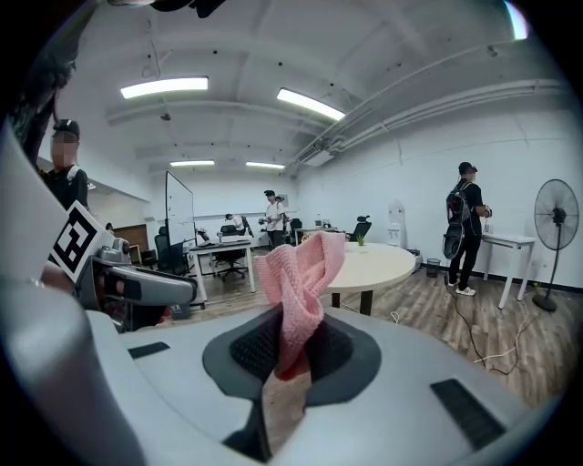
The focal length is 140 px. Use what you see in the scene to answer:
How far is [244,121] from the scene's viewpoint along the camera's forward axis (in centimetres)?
277.1

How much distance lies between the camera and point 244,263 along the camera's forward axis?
3.398m

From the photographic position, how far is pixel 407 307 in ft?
3.964

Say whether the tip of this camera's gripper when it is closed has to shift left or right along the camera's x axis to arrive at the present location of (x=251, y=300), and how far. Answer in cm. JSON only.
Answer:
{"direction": "left", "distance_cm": 59.3}

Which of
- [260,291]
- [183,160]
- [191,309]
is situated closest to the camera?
[191,309]

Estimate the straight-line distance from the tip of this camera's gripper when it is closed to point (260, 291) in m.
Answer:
2.185

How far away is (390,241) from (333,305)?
218.5 centimetres

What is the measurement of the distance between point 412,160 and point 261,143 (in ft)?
13.440

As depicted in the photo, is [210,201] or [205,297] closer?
[205,297]

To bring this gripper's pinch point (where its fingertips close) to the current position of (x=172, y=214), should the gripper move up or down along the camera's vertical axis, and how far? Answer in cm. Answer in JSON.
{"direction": "up", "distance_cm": 33.5}

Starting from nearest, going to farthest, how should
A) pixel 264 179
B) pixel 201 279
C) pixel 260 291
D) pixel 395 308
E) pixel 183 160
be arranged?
pixel 395 308 < pixel 201 279 < pixel 260 291 < pixel 183 160 < pixel 264 179

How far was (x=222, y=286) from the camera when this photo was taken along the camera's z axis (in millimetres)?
2260

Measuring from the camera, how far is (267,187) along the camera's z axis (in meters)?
5.572

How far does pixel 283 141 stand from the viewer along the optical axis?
151.26 inches

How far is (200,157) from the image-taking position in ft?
12.497

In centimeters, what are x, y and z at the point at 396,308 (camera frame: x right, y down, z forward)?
(116.6, 82.5, 124.6)

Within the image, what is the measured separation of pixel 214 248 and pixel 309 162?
3.981 metres

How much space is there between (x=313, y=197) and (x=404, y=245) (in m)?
3.586

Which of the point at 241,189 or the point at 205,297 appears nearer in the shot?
the point at 205,297

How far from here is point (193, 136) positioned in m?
2.802

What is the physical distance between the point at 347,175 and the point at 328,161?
1.063m

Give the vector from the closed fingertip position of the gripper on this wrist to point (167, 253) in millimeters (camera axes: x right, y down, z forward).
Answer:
(-1579, 169, 1243)

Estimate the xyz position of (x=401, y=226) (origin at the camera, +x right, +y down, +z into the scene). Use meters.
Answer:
(2.166, -0.195, 2.376)

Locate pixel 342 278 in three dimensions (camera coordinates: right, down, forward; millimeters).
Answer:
(208, 181, 556)

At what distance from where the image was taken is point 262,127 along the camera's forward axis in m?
3.119

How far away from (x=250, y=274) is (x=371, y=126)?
404.5 cm

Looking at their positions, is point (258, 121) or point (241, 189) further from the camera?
point (241, 189)
